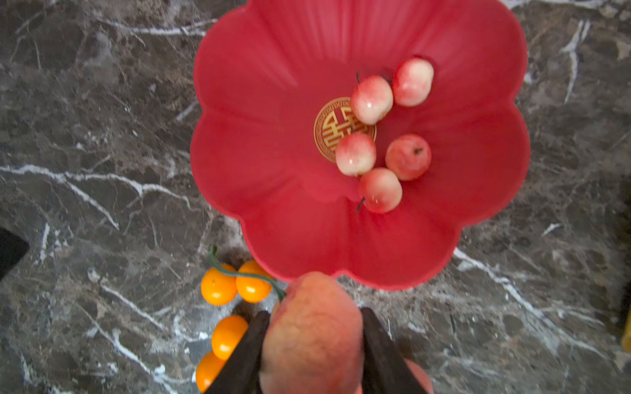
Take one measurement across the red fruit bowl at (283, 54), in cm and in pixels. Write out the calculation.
Real size ≈ 24.4 cm
Edges: (191, 145), (529, 145)
Size in pixels = 529 - 191 = 338 px
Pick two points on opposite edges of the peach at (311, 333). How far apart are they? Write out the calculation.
Real size ≈ 3.2 cm
Edges: (266, 333), (362, 333)
Size in pixels = 362 - 266 = 96 px
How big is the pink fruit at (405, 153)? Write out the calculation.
Real size ≈ 3.4 cm
Edges: (393, 141), (424, 172)
Size in pixels = sqrt((424 - 393)^2 + (172 - 141)^2) = 44 px
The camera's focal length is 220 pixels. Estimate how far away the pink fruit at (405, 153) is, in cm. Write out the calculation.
Depth = focal length * real size / size in pixels = 220 * 3.4 / 44 = 17.0 cm
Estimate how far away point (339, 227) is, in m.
0.195
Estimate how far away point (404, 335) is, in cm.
20.2
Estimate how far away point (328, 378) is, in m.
0.066
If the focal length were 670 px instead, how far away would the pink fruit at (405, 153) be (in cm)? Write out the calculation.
Depth = focal length * real size / size in pixels = 670 * 3.4 / 44 = 51.8 cm
